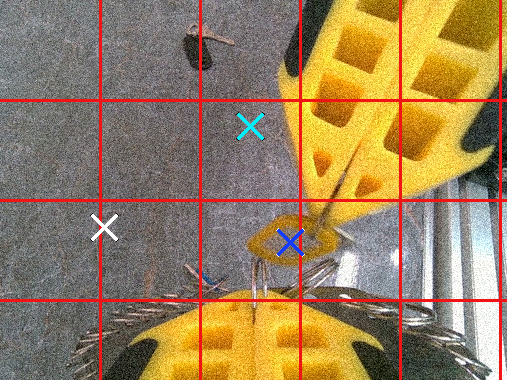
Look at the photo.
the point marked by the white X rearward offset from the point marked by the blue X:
0.127 m
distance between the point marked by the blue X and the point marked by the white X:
0.171 m
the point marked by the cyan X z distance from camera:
0.281 m
